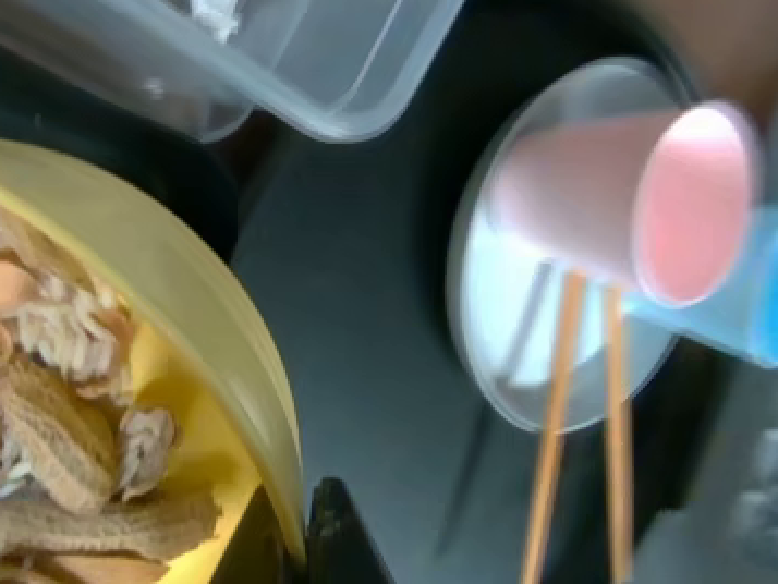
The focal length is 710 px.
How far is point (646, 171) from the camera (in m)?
0.250
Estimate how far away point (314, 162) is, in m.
0.280
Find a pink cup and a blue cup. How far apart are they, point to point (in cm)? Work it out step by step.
Pink cup: at (624, 192), depth ≈ 25.5 cm
Blue cup: at (755, 321), depth ≈ 31.2 cm
Offset in the image plane ≈ 9.8 cm
Depth offset = 31.2 - 25.5 = 5.7 cm
Straight-line distance = √(offset in the image plane² + depth offset²) = √(9.8² + 5.7²) = 11.3 cm
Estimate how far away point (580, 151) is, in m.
0.280
